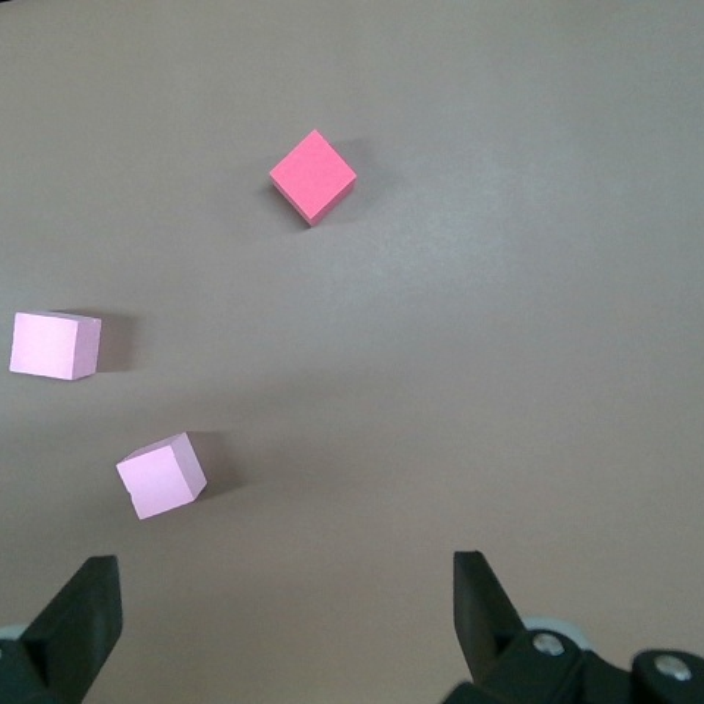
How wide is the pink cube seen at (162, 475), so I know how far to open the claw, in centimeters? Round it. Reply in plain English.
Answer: For the pink cube seen at (162, 475), the width is 7 cm.
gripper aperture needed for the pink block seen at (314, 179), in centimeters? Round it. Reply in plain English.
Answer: From the image, the width of the pink block seen at (314, 179) is estimated at 6 cm.
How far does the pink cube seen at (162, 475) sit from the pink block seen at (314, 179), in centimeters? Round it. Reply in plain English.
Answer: As the crow flies, the pink block seen at (314, 179) to the pink cube seen at (162, 475) is 31 cm.
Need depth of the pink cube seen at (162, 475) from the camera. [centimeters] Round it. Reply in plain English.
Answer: The depth of the pink cube seen at (162, 475) is 54 cm.
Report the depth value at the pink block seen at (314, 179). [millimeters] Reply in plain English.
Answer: The camera sees the pink block seen at (314, 179) at a depth of 526 mm.
